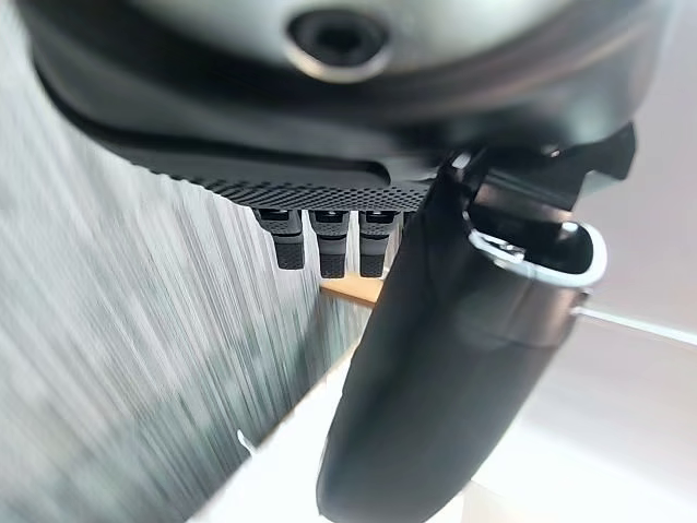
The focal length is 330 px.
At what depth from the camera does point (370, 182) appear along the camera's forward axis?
0.077 m

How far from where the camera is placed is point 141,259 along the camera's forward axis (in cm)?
69.0

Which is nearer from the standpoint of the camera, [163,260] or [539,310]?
[539,310]

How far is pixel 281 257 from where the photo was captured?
19.5 centimetres

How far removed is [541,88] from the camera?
0.046 meters

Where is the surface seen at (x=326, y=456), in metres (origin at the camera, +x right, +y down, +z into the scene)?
(-0.006, 0.049, 0.082)

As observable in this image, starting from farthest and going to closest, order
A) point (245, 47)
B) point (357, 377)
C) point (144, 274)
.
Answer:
point (144, 274) > point (357, 377) > point (245, 47)

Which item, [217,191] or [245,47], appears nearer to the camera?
[245,47]

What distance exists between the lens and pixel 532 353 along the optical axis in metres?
0.057

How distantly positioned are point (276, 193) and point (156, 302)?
2.516ft

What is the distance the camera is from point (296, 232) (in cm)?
16.7

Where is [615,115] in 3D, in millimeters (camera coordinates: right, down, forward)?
(40, -22, 49)

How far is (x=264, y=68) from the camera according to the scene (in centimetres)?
4.7

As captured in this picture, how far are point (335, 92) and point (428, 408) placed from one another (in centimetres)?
5.8

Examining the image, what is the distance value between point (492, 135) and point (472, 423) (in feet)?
0.175

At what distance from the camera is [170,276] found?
0.746 m

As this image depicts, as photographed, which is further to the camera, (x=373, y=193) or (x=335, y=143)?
(x=373, y=193)

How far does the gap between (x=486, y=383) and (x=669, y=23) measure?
0.192 feet

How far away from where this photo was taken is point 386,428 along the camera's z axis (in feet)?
0.221

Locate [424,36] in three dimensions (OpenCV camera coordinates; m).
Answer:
(0.010, -0.028, 0.043)

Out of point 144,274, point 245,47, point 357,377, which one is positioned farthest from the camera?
point 144,274
